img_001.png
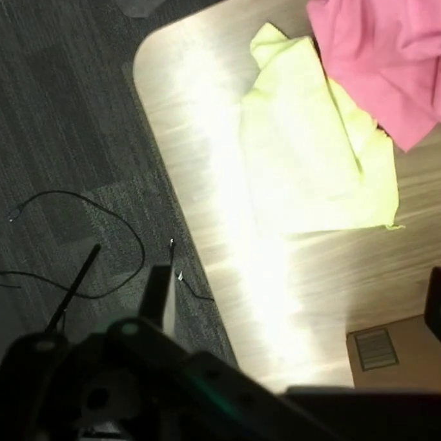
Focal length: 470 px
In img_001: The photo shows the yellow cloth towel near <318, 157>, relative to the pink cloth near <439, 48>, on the left.
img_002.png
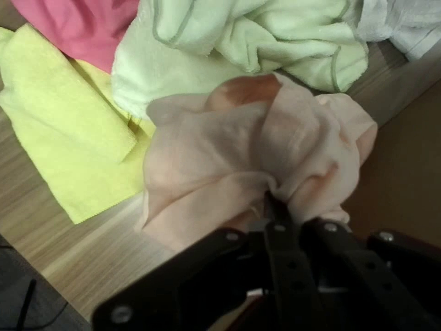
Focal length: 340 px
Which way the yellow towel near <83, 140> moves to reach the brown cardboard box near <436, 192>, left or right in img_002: right.
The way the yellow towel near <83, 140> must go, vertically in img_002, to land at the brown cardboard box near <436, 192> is down.
